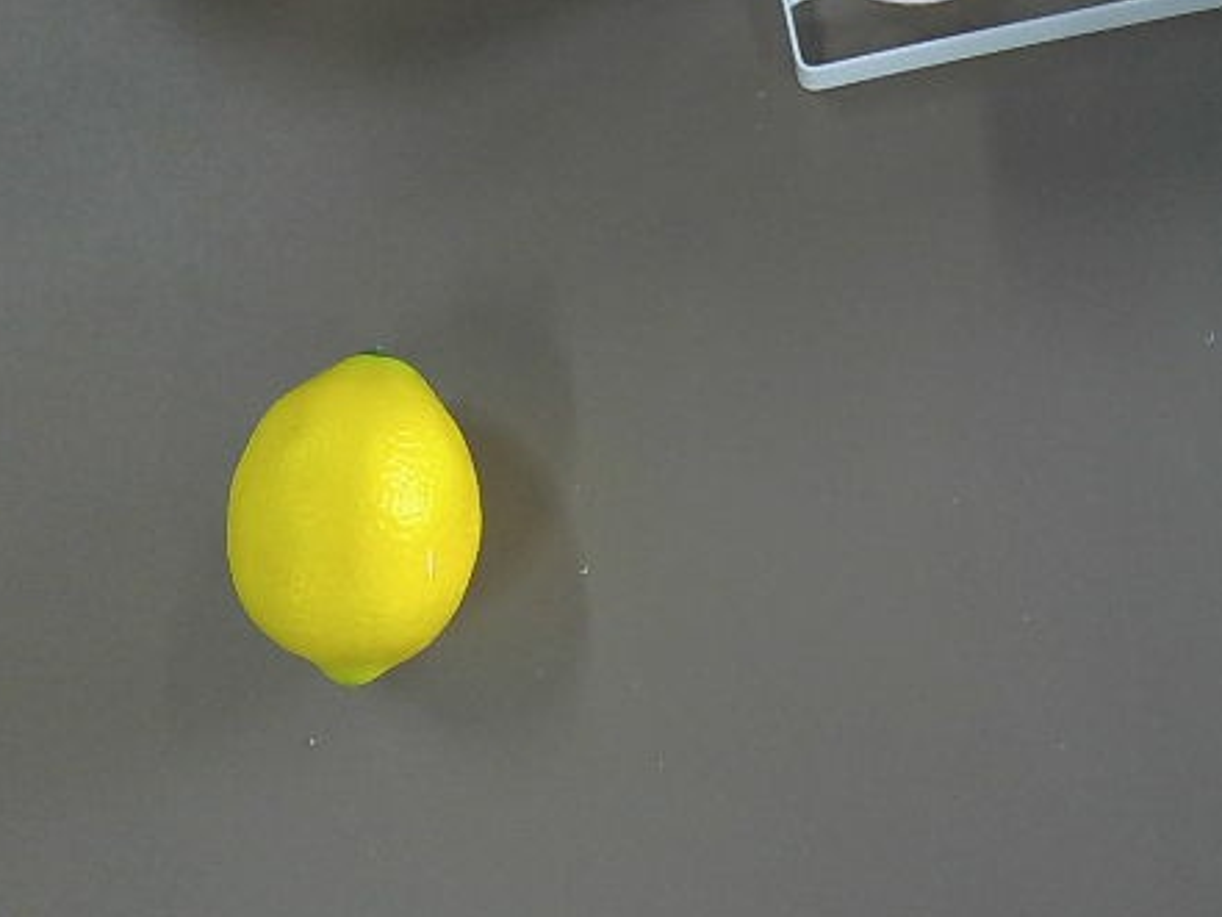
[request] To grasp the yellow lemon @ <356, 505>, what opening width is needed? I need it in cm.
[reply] 7.2 centimetres
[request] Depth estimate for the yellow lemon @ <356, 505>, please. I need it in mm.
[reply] 335 millimetres
